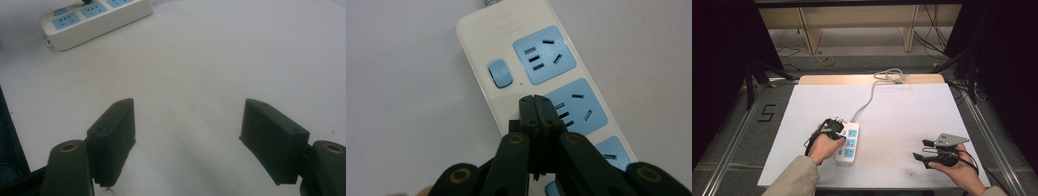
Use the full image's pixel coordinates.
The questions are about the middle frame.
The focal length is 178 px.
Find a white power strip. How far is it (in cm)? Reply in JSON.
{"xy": [538, 77], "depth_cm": 11.7}
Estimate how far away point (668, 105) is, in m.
0.149
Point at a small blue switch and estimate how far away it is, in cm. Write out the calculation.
Position in the image: (499, 73)
Edge pixels: (494, 61), (506, 86)
Size in pixels = sqrt((506 - 494)**2 + (86 - 61)**2) = 28 px
Physical size ~ 1.8 cm
Depth = focal length * physical size / size in pixels = 178 * 1.8 / 28 = 11.4 cm
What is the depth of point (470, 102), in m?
0.143
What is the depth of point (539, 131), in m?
0.075
